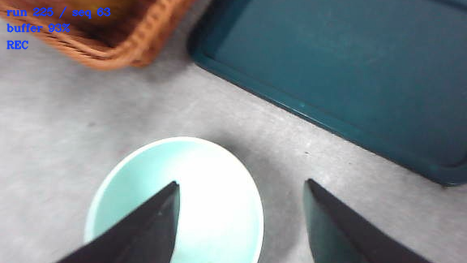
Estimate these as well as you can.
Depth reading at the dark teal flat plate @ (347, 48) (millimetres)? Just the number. 325
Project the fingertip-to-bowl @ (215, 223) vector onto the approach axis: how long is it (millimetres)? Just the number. 132
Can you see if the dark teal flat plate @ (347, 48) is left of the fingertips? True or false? false
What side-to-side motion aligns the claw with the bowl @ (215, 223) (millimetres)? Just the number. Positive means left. +20
